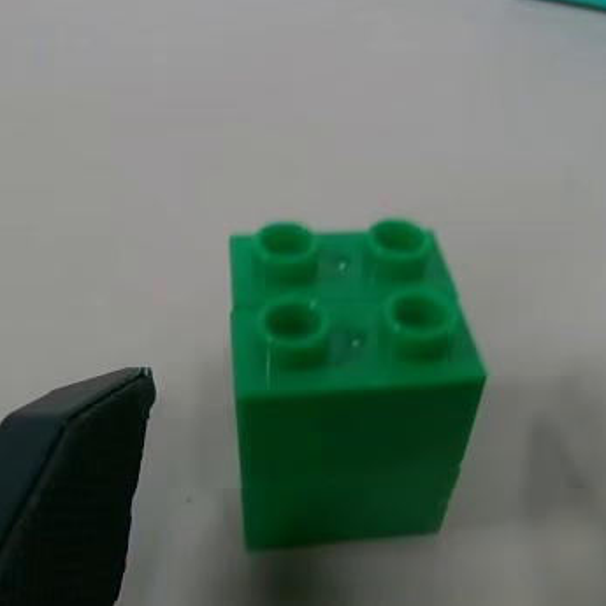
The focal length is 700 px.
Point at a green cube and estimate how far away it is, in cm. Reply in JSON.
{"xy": [360, 375], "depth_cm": 8.7}
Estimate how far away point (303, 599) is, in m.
0.105
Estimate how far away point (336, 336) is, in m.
0.090
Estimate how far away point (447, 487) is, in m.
0.103
